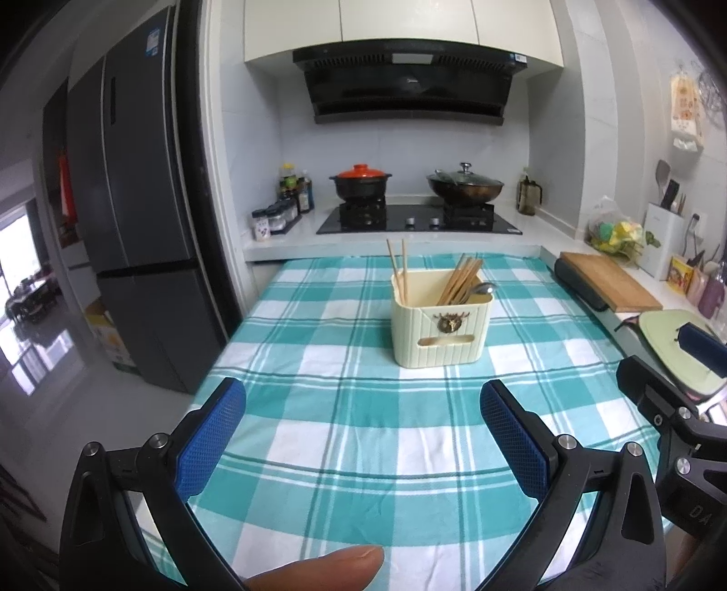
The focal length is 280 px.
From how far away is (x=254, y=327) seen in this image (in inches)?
23.45

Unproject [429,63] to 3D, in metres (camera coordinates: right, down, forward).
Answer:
(0.272, -0.949, 0.797)

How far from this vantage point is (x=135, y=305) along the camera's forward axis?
1.023 metres

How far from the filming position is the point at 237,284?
90.2 cm

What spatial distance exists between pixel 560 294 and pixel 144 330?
171.0cm

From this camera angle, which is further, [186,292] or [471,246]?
[186,292]

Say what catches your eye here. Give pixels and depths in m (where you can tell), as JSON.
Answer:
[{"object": "cream utensil holder", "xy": [439, 335], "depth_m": 0.429}, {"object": "pale green lid", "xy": [672, 341]}, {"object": "metal spoon", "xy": [482, 288], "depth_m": 0.438}, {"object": "teal checked tablecloth", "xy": [345, 428], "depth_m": 0.371}]

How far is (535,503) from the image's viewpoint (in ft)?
0.747

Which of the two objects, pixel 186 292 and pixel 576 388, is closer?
pixel 576 388

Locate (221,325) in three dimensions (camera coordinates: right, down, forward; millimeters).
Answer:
(-545, 95, 1002)

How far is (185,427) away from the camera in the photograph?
2.81 inches

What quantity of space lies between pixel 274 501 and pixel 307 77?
4.306 feet

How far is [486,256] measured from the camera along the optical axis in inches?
32.69

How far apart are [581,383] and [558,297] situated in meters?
0.320

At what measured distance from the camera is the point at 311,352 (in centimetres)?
51.8

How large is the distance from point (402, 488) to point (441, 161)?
133.8 cm

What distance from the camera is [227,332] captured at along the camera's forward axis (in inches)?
39.96

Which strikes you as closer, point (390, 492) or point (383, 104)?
point (390, 492)
